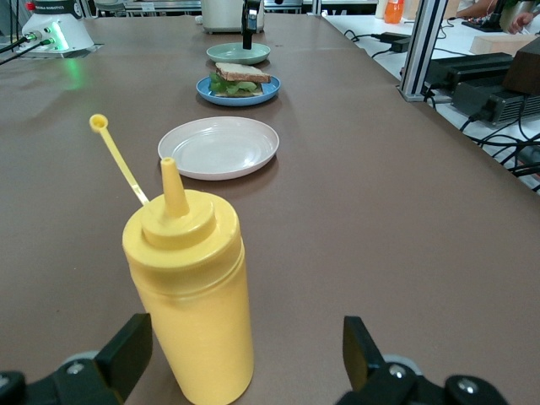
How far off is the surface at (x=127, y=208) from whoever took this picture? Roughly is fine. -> Judging by eye, the surface at (x=127, y=208) is 44 centimetres from the camera.
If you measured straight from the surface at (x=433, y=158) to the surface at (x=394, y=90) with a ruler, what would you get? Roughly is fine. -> The straight-line distance between the surface at (x=433, y=158) and the surface at (x=394, y=90) is 33 centimetres.
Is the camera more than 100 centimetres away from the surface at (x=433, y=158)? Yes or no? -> no
